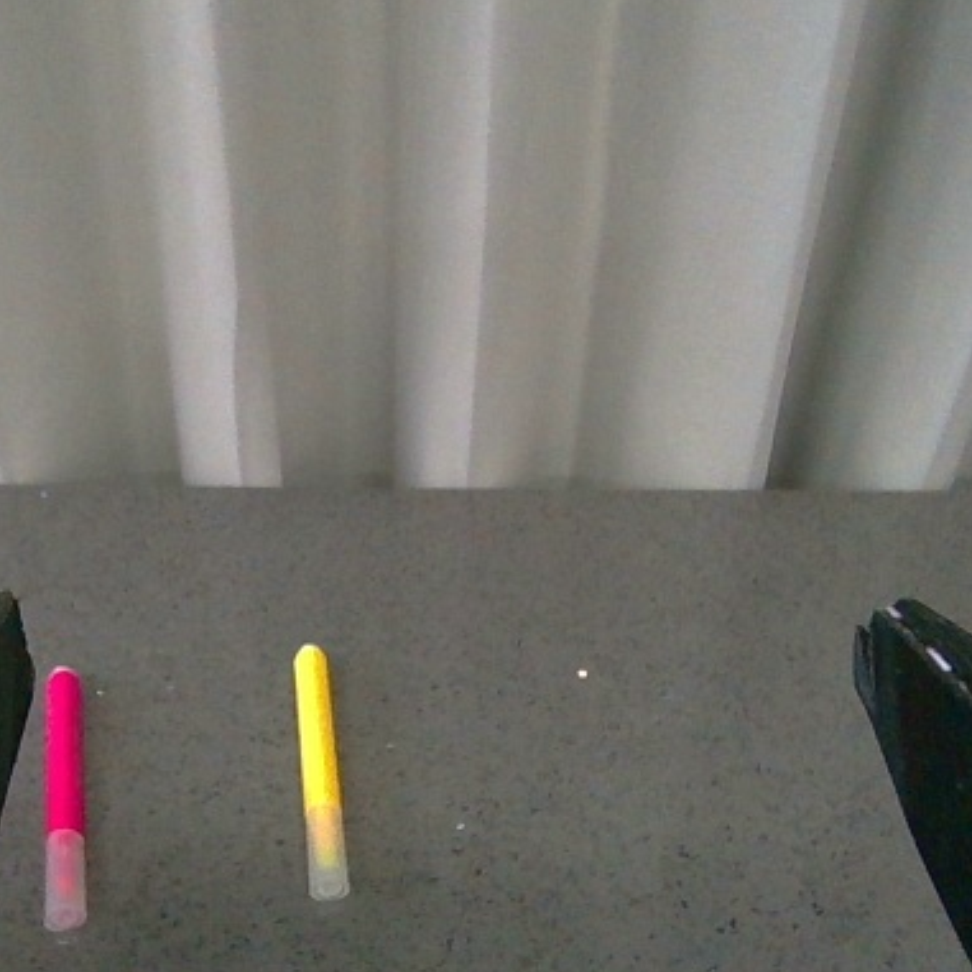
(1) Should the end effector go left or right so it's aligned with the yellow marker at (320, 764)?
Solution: left
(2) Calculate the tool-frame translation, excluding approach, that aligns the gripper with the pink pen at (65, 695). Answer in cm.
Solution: 14 cm to the left; 30 cm down
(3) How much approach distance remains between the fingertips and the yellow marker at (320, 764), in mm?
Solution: ~231 mm
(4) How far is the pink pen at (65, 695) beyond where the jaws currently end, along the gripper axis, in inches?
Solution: ~11 in
